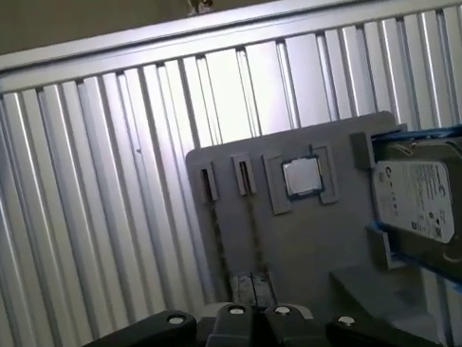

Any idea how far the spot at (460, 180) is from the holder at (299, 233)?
around 161 millimetres
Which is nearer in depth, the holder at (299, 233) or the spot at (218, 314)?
the spot at (218, 314)
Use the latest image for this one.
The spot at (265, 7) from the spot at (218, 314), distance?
around 322 millimetres
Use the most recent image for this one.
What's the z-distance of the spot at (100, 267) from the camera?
around 369 millimetres
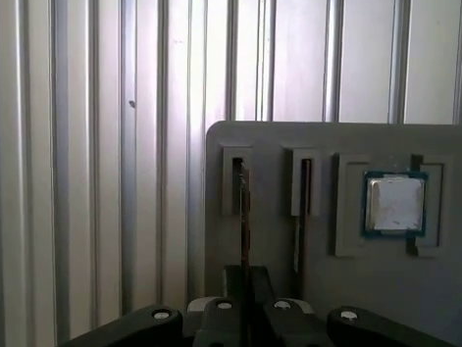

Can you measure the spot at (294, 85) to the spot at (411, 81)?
around 69 millimetres
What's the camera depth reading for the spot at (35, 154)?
around 222 millimetres
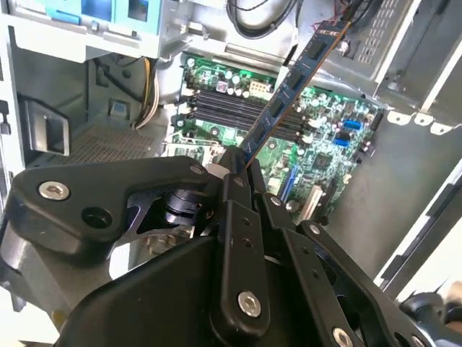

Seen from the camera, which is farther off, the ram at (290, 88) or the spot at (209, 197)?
the ram at (290, 88)
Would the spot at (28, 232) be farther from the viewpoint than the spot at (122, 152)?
no
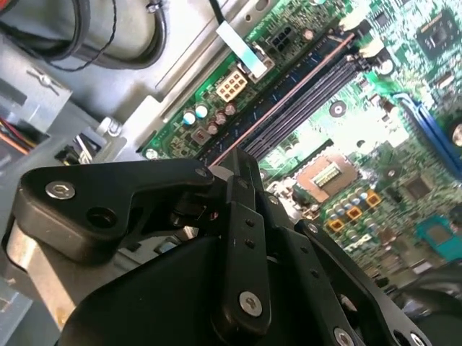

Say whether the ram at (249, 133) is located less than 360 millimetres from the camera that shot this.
yes
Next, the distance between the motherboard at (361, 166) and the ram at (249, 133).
around 107 millimetres
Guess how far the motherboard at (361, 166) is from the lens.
around 225 millimetres
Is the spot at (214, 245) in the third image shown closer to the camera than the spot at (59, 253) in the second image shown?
yes
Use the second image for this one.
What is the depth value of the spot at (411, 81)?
around 231 millimetres
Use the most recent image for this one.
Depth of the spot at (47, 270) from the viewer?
around 63 millimetres
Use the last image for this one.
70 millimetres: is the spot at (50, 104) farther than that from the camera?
yes
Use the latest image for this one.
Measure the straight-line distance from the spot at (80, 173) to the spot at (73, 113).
around 134 millimetres
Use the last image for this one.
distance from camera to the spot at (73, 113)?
around 191 millimetres
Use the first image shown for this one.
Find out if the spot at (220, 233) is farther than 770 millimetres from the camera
no
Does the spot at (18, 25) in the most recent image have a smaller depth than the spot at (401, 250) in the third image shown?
yes
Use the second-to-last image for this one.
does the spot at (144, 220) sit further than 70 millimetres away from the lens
yes
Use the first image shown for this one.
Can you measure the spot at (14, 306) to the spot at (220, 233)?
around 221 millimetres
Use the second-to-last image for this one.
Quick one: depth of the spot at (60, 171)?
around 75 millimetres
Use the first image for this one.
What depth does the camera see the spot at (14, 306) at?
around 367 millimetres
